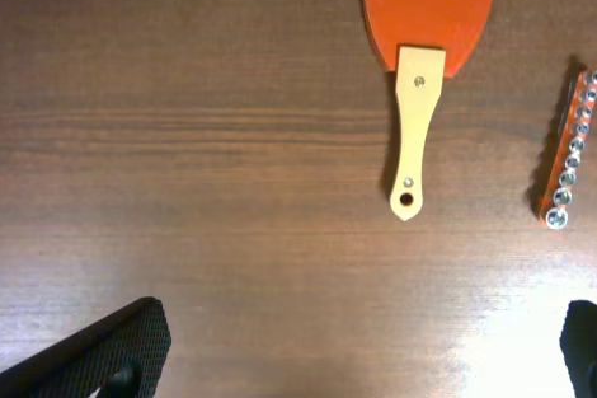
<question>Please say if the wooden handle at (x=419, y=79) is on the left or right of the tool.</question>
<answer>right</answer>
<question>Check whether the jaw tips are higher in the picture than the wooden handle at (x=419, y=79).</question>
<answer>no</answer>
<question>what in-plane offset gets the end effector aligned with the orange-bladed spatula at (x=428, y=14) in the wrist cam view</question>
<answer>49 millimeters right, 47 millimeters up</answer>
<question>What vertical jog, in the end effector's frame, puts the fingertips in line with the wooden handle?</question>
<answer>3 millimeters up</answer>
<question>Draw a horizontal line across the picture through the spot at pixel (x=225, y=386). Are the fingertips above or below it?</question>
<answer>above</answer>
